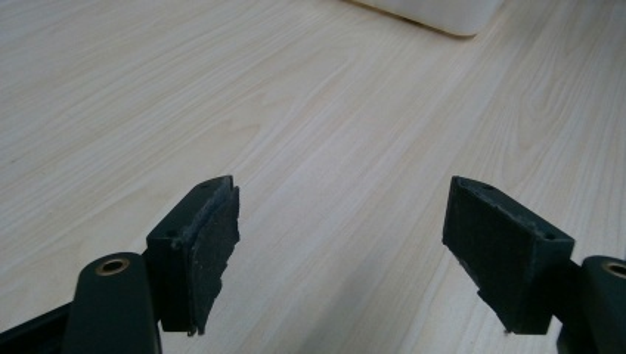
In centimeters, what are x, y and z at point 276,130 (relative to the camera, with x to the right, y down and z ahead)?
(-2.7, -3.5, 23.8)

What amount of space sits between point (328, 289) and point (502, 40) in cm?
30.7

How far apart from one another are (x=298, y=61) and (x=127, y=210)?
0.187 meters

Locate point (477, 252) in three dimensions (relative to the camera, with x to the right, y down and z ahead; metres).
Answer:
(0.045, 0.021, 0.088)

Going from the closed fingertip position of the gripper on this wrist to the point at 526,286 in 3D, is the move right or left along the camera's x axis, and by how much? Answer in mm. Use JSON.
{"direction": "right", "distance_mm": 38}

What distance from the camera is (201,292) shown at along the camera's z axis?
7.4 cm

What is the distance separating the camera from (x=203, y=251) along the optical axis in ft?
0.243

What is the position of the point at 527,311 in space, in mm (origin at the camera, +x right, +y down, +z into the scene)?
(49, 31, 73)

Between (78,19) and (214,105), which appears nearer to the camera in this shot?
(214,105)

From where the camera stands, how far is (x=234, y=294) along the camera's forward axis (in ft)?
0.546

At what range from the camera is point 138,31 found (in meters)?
0.316

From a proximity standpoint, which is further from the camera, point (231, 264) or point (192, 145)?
point (192, 145)

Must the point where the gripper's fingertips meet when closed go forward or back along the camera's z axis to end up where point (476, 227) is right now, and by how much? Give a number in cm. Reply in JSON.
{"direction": "back", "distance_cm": 2.6}

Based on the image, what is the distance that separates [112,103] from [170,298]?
237 millimetres

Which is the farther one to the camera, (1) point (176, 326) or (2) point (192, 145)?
(2) point (192, 145)

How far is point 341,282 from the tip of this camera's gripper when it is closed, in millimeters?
76

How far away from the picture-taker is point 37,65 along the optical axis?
0.916 ft

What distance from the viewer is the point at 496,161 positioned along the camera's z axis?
224mm

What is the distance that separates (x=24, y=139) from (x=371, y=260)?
25.5 cm

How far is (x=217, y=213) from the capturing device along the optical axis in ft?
0.272

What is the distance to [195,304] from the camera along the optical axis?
7.1 centimetres

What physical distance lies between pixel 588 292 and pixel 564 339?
14 millimetres

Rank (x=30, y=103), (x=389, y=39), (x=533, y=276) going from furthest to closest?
(x=389, y=39) > (x=30, y=103) > (x=533, y=276)

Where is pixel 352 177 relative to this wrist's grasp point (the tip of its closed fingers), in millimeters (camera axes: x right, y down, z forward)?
(16, -7, 99)

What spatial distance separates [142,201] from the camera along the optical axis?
199mm

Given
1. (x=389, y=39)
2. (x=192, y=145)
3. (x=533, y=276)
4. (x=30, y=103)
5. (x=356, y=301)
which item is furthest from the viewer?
(x=389, y=39)
